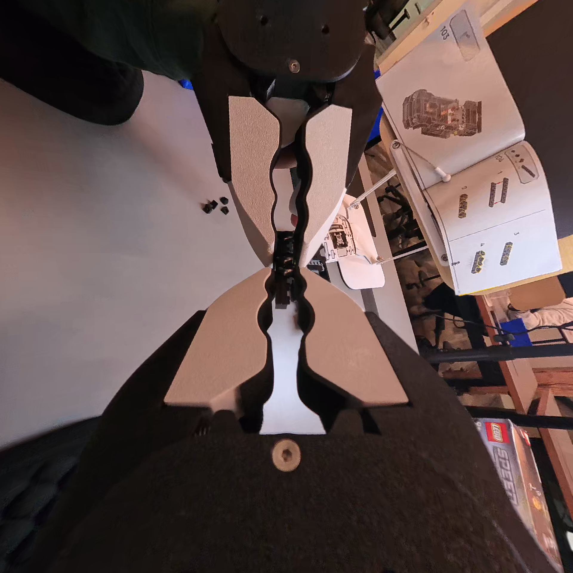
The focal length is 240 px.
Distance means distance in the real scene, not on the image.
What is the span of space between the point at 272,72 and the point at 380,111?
0.67 m

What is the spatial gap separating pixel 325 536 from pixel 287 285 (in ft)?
0.34

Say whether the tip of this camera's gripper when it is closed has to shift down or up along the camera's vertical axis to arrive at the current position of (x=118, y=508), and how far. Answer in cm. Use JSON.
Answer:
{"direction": "down", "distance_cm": 4.7}

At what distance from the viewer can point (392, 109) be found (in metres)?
0.36

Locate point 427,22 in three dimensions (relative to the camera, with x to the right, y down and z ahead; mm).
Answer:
(2034, -3815, 3474)

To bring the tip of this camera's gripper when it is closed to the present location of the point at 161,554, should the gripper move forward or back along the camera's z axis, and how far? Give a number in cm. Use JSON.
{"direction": "back", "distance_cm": 10.6}

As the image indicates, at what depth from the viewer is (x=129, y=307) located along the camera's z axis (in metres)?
0.22

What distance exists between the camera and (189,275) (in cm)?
26.2

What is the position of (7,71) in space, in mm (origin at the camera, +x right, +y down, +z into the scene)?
(-232, -179, 200)

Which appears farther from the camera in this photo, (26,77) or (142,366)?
(26,77)

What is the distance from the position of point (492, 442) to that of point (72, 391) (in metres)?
0.58

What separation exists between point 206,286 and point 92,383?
0.13 m

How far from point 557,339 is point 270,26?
3.01 m

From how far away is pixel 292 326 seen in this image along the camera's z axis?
33.8 centimetres

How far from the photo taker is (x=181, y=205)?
0.918ft

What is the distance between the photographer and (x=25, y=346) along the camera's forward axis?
0.17 meters

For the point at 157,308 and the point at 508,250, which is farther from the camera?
the point at 508,250

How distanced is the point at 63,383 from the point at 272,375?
0.19 m

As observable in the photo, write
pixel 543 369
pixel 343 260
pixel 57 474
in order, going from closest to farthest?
pixel 57 474
pixel 343 260
pixel 543 369

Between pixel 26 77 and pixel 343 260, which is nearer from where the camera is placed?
pixel 26 77

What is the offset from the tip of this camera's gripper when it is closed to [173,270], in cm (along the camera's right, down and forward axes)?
(-11.8, -0.9, 10.7)

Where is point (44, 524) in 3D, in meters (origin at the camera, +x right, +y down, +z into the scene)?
(-0.140, 0.138, 0.139)

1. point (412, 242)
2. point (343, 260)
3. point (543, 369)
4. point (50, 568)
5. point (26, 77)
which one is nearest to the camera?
point (50, 568)

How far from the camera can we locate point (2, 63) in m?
0.20

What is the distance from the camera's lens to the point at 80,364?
0.18 metres

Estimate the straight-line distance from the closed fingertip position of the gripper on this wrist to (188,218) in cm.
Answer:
19.2

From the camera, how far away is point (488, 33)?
0.32 m
